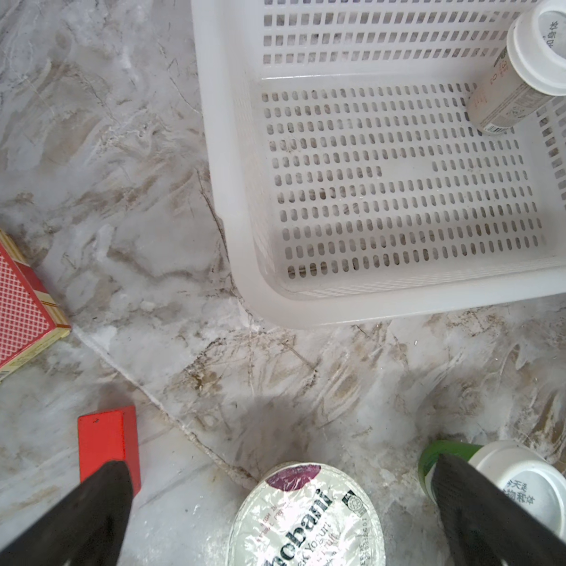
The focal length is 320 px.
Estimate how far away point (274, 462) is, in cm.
24.1
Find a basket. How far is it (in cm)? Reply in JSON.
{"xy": [384, 213], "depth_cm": 28.1}
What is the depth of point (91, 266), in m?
0.25
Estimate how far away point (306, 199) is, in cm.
27.5
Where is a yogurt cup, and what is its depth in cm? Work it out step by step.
Pixel: (305, 521)
Edge pixels: (237, 514), (376, 514)
Size in the image = 376 − 237 = 139 px
Real size ≈ 8.2 cm
Depth = focal length × real size / size in the image = 320 × 8.2 / 139 = 18.9 cm
